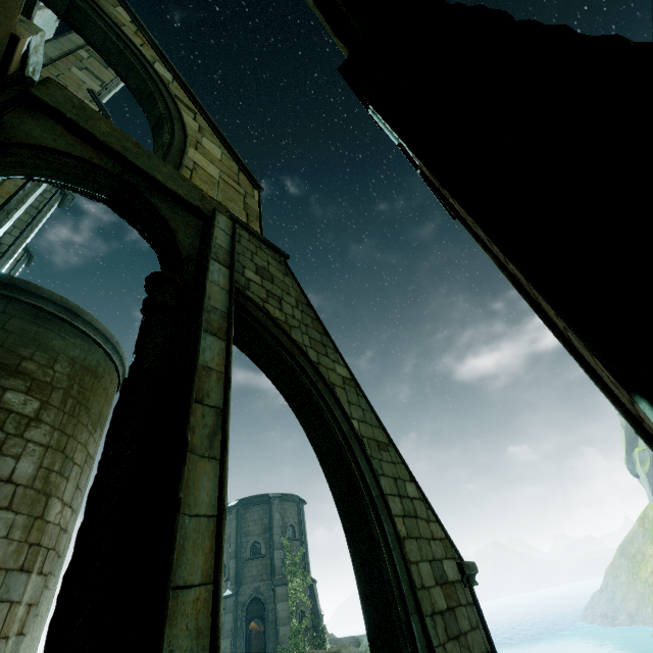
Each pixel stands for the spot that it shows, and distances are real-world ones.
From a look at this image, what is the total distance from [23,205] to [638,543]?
75930mm

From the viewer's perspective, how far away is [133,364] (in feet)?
11.7

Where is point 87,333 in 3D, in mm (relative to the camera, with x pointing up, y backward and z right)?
(-160, -7875, -5771)

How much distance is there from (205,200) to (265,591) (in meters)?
26.0

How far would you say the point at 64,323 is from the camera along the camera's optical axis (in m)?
7.52

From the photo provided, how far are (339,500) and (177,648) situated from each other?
10.5 feet

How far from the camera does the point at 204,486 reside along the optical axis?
9.87 feet

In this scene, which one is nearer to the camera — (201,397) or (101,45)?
(201,397)

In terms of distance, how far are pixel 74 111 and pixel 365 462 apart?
6809 mm

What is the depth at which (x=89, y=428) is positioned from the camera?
747 cm

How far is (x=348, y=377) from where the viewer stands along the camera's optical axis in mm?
6426

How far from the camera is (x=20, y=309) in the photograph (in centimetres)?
688

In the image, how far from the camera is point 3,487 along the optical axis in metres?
5.41

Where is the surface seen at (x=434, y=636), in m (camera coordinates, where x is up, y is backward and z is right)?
(-4.00, -4.22, 1.39)

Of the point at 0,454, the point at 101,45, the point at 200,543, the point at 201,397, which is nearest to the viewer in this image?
the point at 200,543

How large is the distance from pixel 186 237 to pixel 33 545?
5.90m

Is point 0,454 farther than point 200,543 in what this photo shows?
Yes

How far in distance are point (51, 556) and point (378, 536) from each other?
6078 millimetres

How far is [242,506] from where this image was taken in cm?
2605

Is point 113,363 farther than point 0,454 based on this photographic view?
Yes

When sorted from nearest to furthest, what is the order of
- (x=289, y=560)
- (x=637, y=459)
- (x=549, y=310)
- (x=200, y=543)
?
(x=549, y=310), (x=200, y=543), (x=289, y=560), (x=637, y=459)

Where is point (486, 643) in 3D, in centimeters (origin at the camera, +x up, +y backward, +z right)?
(-482, -496, 243)

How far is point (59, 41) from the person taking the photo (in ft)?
43.1
